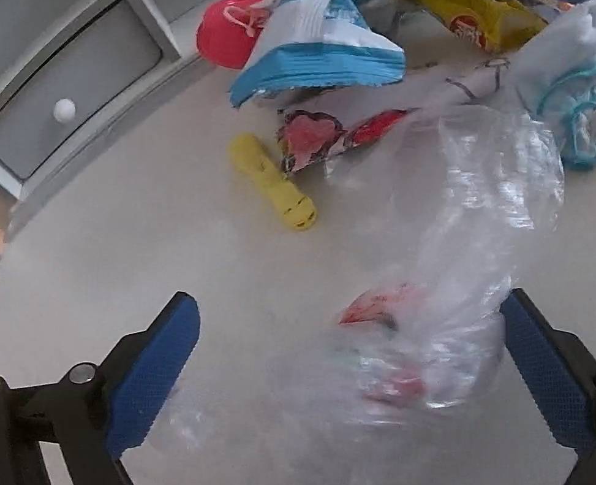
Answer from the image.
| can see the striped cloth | nope |
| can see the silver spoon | nope |
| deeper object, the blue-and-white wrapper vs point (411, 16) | point (411, 16) |
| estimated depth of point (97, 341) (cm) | 19.6 |
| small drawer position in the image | (67, 92) |
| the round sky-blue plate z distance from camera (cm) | not found |
